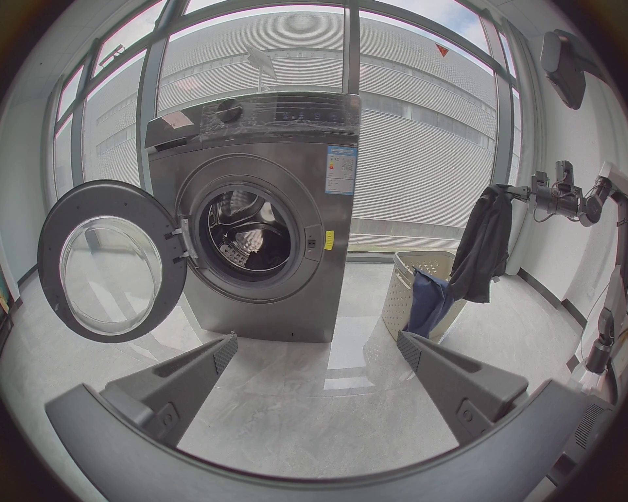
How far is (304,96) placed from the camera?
29.1cm

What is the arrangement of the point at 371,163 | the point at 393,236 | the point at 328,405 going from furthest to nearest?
1. the point at 393,236
2. the point at 371,163
3. the point at 328,405

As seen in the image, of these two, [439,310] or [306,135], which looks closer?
[306,135]

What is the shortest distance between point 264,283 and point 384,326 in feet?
2.02

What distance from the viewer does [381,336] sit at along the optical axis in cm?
70.2

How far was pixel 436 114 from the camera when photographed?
865 mm

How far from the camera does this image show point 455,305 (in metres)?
0.57

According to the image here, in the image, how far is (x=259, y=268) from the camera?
1.991 ft

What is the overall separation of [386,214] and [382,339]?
35.77 inches

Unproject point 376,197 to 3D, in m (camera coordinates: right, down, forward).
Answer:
(0.459, -0.385, 1.173)

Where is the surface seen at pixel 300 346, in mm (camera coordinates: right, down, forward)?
(-55, 405, 656)

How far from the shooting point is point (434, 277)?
19.01 inches

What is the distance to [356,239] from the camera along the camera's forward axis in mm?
1325

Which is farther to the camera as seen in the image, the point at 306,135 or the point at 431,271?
the point at 431,271

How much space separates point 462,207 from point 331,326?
155.5 centimetres

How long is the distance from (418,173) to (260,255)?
4.062 feet

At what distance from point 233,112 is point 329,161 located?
248mm

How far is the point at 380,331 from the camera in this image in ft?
2.39

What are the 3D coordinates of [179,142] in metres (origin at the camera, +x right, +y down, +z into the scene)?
(-0.343, -0.276, 0.317)

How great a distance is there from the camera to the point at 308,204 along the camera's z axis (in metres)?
0.41

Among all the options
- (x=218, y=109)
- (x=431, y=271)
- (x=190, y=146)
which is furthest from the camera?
(x=431, y=271)

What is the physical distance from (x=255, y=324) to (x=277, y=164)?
0.56 metres
